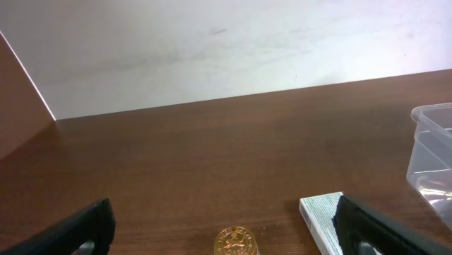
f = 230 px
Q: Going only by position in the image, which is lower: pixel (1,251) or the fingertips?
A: Pixel (1,251)
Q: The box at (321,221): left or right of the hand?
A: right
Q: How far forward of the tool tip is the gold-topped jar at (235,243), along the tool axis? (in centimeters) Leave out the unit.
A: 6.8
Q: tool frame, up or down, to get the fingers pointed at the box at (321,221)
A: down
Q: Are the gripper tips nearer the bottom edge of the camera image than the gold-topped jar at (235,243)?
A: No
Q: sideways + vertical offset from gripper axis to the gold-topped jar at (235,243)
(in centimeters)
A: 0.8 to the right and 11.0 down
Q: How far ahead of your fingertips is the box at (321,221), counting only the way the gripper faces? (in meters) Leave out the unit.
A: 0.101
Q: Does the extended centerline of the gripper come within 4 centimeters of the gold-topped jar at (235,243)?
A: No
